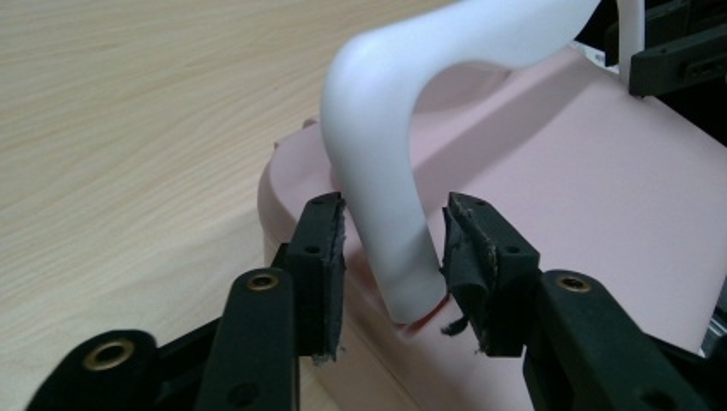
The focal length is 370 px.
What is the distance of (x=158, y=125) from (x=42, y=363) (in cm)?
18.7

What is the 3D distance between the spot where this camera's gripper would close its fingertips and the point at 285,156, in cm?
5.8

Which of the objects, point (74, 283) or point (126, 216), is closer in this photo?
point (74, 283)

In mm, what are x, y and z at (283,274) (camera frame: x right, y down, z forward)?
(-15, 13, 70)

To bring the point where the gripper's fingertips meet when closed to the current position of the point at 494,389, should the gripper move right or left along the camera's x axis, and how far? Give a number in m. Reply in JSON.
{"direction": "right", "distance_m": 0.023}

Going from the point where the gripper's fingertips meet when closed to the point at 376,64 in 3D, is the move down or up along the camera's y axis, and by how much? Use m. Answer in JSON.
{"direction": "up", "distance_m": 0.036}

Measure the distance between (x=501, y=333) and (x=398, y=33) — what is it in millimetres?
67

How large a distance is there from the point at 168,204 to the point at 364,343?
0.21 meters

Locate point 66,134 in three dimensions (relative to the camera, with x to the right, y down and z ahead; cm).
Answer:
(-23.0, -5.5, 28.6)

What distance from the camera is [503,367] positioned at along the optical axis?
0.309 feet

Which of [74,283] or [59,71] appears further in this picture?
[59,71]

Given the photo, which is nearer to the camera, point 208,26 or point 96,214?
point 96,214

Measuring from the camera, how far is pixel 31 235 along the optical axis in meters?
0.24

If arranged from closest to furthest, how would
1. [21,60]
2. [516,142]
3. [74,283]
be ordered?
[516,142], [74,283], [21,60]

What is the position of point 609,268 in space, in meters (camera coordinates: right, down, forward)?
(0.092, 0.023, 0.139)

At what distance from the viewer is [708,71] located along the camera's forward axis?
0.589 feet

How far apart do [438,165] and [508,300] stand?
0.291 ft

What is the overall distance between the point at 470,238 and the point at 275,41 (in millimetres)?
389

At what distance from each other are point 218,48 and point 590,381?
41.8 centimetres

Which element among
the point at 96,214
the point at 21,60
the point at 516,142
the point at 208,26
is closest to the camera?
the point at 516,142

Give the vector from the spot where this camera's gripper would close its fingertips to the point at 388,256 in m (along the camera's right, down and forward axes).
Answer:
(-0.004, 0.004, -0.025)

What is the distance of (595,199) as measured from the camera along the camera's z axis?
0.536 feet

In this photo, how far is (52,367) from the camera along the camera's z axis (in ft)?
0.67

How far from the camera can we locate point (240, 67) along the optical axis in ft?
1.22

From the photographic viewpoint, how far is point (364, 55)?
0.07 m

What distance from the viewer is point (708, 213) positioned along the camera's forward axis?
17.3 centimetres

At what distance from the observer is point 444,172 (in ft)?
0.51
